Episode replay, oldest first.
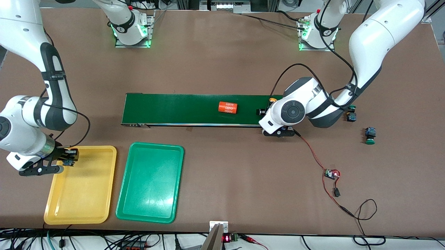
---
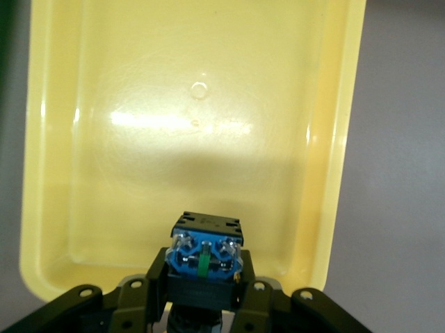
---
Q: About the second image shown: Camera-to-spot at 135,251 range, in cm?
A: 25.4 centimetres
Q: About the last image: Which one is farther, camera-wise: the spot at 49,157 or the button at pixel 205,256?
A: the spot at 49,157
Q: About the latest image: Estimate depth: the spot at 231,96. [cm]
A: 25.0 centimetres
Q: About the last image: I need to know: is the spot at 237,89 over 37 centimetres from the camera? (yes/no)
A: no
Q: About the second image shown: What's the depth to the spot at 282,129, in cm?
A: 25.6 centimetres
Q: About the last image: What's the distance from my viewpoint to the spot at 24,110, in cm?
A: 23.6 centimetres
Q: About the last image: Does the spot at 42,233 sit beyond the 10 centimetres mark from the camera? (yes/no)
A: yes
